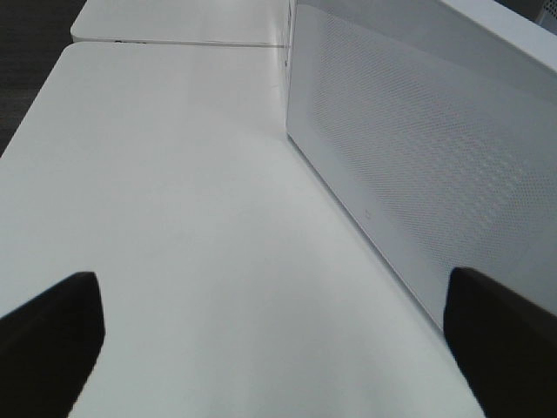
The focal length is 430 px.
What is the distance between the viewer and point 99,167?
48.9cm

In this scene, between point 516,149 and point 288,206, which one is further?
point 288,206

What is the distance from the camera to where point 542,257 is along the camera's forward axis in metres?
0.250

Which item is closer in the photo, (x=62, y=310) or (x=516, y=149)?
(x=62, y=310)

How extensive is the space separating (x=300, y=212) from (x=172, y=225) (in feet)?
0.431

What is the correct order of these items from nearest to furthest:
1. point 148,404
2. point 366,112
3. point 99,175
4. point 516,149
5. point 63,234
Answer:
1. point 516,149
2. point 148,404
3. point 366,112
4. point 63,234
5. point 99,175

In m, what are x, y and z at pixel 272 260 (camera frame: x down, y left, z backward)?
(0.067, 0.004, -0.408)

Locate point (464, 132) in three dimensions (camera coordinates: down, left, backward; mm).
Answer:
(-36, -119, -275)

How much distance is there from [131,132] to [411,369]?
0.400 m

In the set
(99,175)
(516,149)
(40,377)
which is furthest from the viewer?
(99,175)

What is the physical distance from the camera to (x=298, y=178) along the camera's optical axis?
0.480m

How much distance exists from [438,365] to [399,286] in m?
0.072

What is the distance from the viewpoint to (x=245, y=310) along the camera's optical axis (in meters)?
0.375

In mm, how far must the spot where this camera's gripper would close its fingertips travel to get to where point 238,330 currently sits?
259

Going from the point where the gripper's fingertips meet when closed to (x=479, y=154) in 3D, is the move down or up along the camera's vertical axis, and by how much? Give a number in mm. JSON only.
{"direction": "up", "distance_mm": 54}

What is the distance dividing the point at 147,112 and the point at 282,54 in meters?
0.223

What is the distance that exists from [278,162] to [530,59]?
30.5 cm

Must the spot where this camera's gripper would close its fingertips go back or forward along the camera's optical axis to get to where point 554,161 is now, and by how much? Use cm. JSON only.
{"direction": "forward", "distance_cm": 10.5}

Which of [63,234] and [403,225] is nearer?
[403,225]

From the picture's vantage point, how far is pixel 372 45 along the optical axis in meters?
0.331

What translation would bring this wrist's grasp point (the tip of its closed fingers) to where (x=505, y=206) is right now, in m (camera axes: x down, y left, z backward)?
(-0.021, -0.139, -0.143)

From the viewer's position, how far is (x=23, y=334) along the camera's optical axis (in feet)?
0.279

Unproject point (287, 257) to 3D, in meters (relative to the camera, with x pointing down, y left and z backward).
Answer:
(0.064, -0.010, -0.411)

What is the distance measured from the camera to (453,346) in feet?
0.385

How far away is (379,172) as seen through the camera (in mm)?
373

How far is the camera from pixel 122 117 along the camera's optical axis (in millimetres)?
548

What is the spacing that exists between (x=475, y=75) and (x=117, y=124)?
0.425 metres
